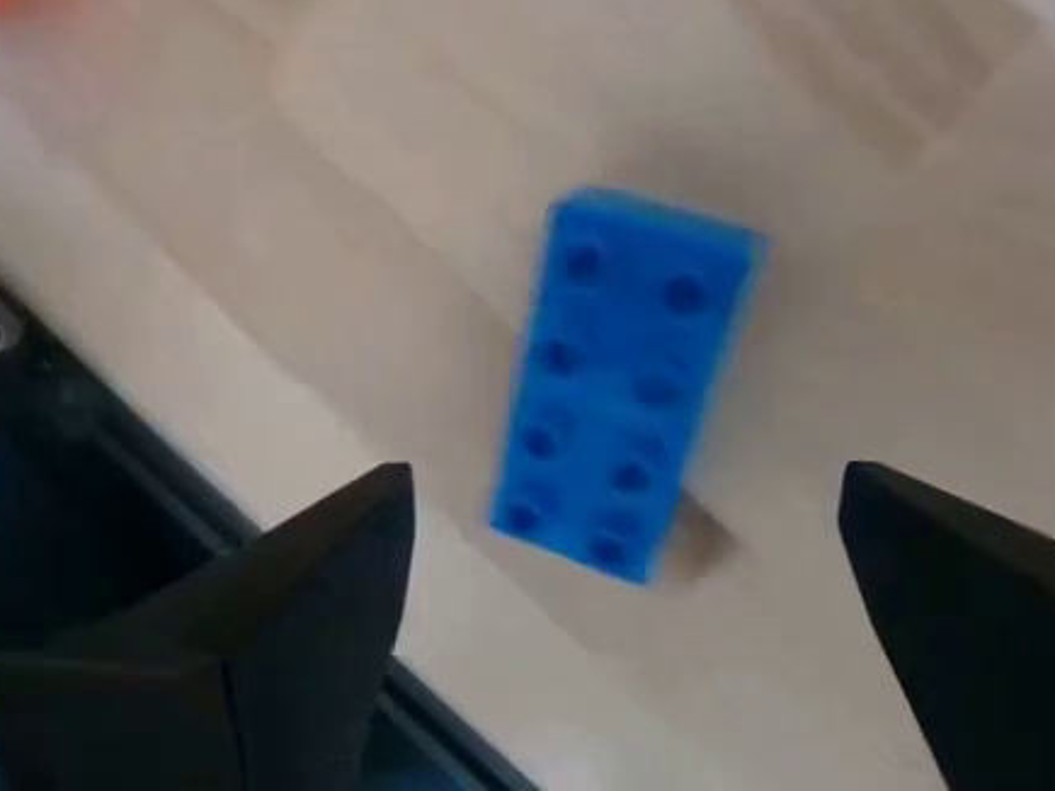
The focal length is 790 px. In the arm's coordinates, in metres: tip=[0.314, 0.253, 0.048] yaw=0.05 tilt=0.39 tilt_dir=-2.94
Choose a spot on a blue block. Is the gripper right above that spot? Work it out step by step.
Blue block: pixel (619, 384)
Going straight down, the gripper lands at: (664, 427)
Gap right in the picture ≈ -0.008 m
Gap up in the picture ≈ 0.006 m
Picture right, in the arm's axes = (cos(yaw), sin(yaw)) = (cos(0.05), sin(0.05)) = (0.999, 0.050)
Picture up, in the arm's axes = (-sin(yaw), cos(yaw)) = (-0.050, 0.999)
Move = gap right × picture right + gap up × picture up = -0.008 × (0.999, 0.050) + 0.006 × (-0.050, 0.999) = (-0.008, 0.006) m
New position = tip + move = (0.314, 0.253) + (-0.008, 0.006) = (0.306, 0.259) m
Distance to move = √((-0.008)² + 0.006²) = 0.010 m
Lined up (within 0.02 m)? 0.010 < 0.02, so yes
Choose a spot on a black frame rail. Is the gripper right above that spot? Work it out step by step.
Black frame rail: pixel (98, 418)
Going straight down, the gripper lands at: (664, 427)
Gap right in the picture ≈ -0.155 m
Gap up in the picture ≈ -0.036 m
Picture right, in the arm's axes = (cos(yaw), sin(yaw)) = (cos(0.05), sin(0.05)) = (0.999, 0.050)
Picture up, in the arm's axes = (-sin(yaw), cos(yaw)) = (-0.050, 0.999)
Move = gap right × picture right + gap up × picture up = -0.155 × (0.999, 0.050) + (-0.036) × (-0.050, 0.999) = (-0.153, -0.044) m
New position = tip + move = (0.314, 0.253) + (-0.153, -0.044) = (0.161, 0.209) m
Distance to move = √((-0.153)² + (-0.044)²) = 0.159 m
Lined up (within 0.02 m)? 0.159 ≥ 0.02, so no
